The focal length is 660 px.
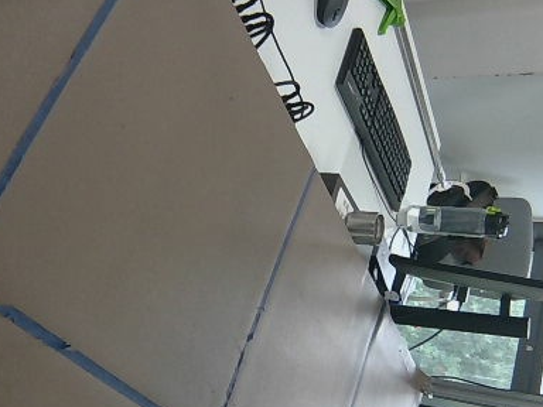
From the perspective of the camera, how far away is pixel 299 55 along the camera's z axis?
41.71 inches

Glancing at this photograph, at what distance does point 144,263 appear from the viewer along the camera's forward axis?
0.60m

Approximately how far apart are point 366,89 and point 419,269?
0.39m

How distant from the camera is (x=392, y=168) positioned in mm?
1467

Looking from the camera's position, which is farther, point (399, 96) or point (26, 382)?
point (399, 96)

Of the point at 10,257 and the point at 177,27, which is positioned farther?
the point at 177,27

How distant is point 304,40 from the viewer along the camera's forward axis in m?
1.08

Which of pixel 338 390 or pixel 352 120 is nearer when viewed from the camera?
pixel 338 390

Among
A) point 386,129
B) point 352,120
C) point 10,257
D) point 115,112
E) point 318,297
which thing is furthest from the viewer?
point 386,129

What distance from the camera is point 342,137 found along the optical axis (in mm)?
1237

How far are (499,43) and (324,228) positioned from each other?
5.640 ft

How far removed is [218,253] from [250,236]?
0.231ft

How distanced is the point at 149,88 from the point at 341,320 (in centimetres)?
56.8

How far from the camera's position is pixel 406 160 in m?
1.55

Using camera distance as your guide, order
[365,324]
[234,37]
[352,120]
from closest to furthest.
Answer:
[234,37], [365,324], [352,120]

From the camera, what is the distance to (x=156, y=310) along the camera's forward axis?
61.5cm

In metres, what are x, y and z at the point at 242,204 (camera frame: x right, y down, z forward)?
(-0.033, 0.001, 0.745)

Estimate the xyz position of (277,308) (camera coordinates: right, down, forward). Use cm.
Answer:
(0.8, 13.5, 83.7)

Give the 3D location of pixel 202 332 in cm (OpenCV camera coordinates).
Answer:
(-7.3, 13.7, 68.7)

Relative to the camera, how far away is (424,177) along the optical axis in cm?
174.9

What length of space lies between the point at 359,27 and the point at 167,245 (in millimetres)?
800

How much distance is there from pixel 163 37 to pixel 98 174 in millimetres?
151

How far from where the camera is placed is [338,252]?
1010 mm
